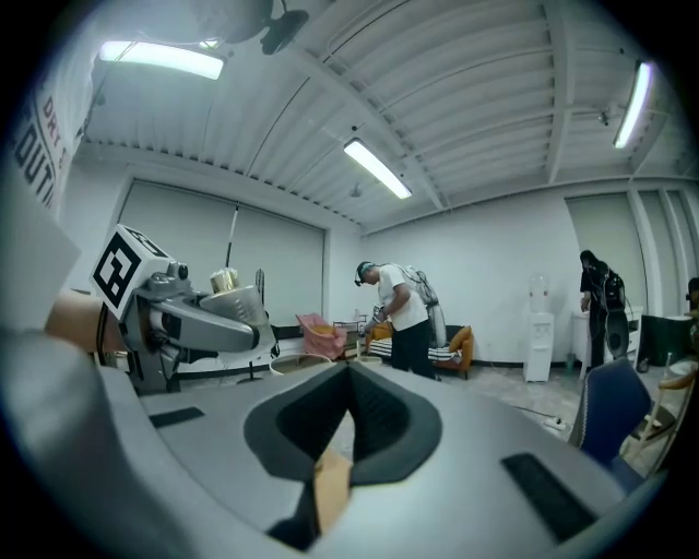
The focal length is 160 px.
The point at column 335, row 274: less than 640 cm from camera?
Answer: yes
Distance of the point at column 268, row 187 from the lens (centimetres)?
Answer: approximately 235.9 cm
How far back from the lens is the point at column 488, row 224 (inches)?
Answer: approximately 89.6 in
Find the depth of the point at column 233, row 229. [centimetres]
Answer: approximately 214.3 cm
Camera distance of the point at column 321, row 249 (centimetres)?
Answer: approximately 345.3 cm
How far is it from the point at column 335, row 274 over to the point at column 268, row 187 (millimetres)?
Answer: approximately 2054 mm
